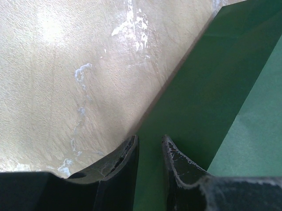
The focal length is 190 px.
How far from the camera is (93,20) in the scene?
0.16 m

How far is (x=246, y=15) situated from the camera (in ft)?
0.54

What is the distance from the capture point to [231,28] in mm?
171

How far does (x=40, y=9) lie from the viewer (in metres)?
0.15

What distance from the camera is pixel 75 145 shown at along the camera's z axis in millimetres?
177

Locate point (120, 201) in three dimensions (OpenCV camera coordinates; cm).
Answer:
(-0.8, 4.0, 7.8)

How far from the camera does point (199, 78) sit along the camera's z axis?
6.59 inches

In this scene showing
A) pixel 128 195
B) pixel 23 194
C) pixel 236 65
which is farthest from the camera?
pixel 236 65

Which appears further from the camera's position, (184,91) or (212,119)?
(184,91)

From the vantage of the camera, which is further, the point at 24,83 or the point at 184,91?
the point at 184,91

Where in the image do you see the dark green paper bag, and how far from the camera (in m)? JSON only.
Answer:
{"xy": [251, 101], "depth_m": 0.126}

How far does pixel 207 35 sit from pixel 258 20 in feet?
0.17

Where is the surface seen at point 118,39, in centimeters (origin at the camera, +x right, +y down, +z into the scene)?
(-2.0, -5.9, 17.2)

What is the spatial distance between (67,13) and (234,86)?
14.0cm

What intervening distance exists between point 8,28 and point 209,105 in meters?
0.16

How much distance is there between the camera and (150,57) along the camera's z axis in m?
0.19

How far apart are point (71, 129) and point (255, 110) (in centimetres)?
15.1

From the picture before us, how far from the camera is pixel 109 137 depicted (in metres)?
0.19
